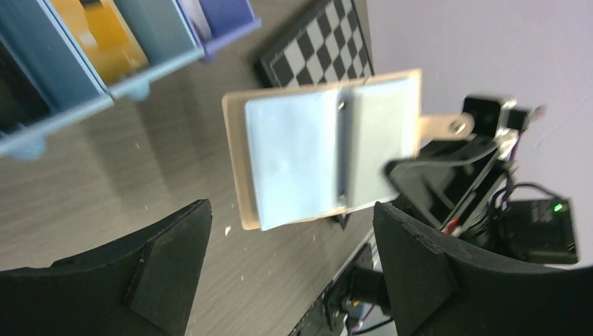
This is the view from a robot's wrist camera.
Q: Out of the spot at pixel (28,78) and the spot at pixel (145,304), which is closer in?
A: In the comparison between the spot at pixel (28,78) and the spot at pixel (145,304), the closer to the camera is the spot at pixel (145,304).
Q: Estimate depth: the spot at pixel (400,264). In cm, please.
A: The z-distance from the camera to the spot at pixel (400,264) is 11.0 centimetres.
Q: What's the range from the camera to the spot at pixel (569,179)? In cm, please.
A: The spot at pixel (569,179) appears at a camera distance of 59.4 centimetres.
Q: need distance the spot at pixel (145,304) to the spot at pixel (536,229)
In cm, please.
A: From the spot at pixel (145,304) to the spot at pixel (536,229) it is 35.0 centimetres.
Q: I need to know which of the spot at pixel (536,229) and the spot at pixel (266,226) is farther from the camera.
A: Between the spot at pixel (536,229) and the spot at pixel (266,226), the one lying at greater depth is the spot at pixel (536,229).
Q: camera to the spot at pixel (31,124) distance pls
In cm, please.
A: The distance from the camera to the spot at pixel (31,124) comes out to 17.5 centimetres.
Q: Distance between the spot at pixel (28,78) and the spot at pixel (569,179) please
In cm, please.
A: The vector from the spot at pixel (28,78) to the spot at pixel (569,179) has a length of 82.1 centimetres.
